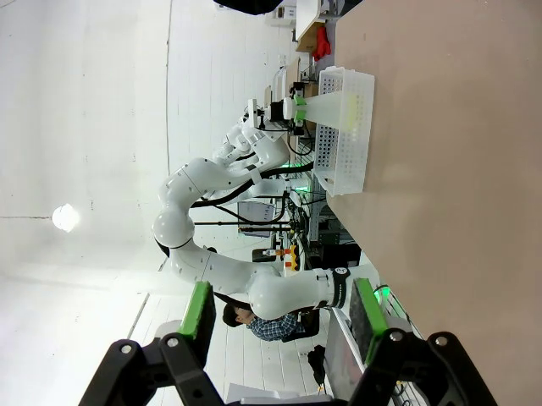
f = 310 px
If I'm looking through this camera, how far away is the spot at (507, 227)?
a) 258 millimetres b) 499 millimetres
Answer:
a)
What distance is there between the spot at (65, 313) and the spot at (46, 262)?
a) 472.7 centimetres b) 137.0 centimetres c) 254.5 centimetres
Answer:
b)
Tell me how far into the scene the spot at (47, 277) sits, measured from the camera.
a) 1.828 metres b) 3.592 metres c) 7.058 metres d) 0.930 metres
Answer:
b)
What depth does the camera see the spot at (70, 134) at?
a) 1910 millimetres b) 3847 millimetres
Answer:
b)
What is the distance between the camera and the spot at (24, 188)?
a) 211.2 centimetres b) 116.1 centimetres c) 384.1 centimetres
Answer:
c)
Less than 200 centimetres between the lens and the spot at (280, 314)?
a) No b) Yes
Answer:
b)
